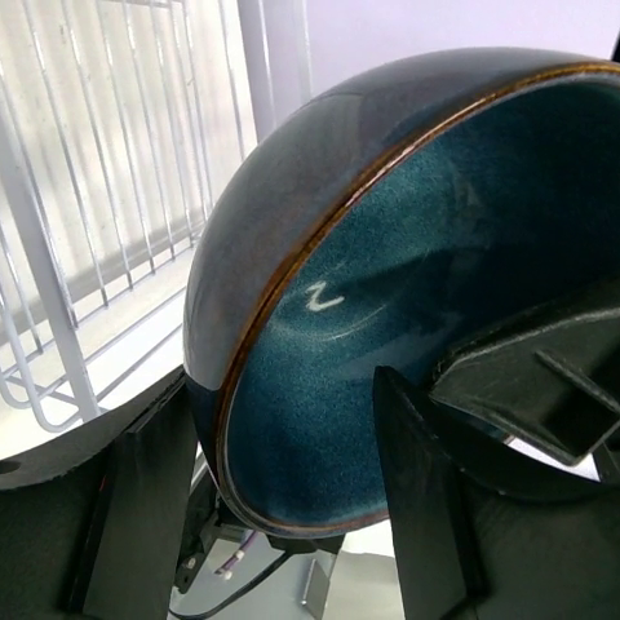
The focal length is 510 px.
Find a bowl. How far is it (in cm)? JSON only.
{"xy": [448, 190], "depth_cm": 16.5}
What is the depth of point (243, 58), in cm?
53.9
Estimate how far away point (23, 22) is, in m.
0.289
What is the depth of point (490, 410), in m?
0.145
